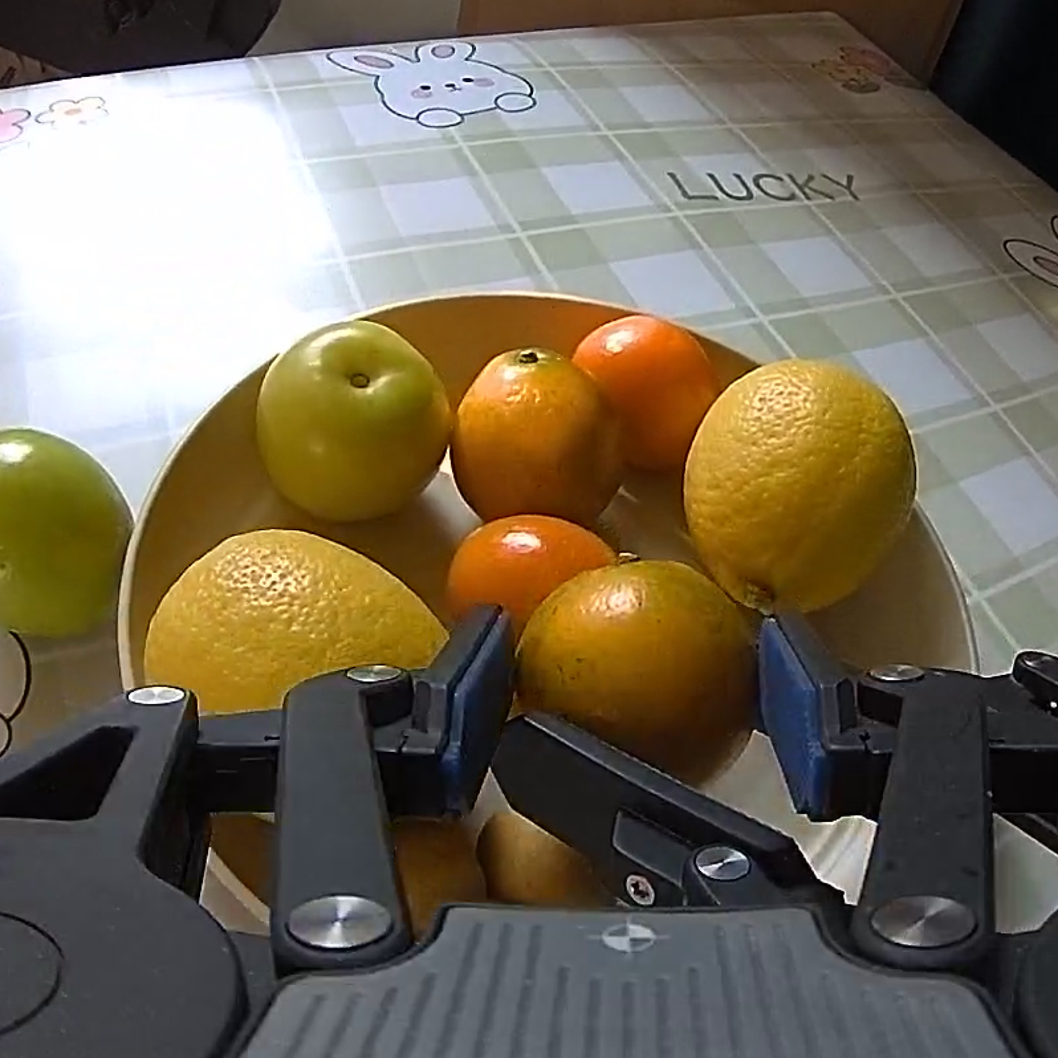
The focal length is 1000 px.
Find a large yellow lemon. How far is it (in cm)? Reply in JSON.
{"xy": [801, 483], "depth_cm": 21.3}
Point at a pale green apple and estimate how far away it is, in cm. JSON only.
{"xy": [354, 419], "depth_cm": 20.9}
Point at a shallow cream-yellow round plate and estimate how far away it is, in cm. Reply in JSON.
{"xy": [931, 629], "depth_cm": 22.8}
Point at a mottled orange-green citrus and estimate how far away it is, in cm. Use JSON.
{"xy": [639, 668], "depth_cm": 14.2}
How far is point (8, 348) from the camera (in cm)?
25.0
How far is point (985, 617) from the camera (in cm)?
26.3
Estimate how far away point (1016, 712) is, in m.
0.101
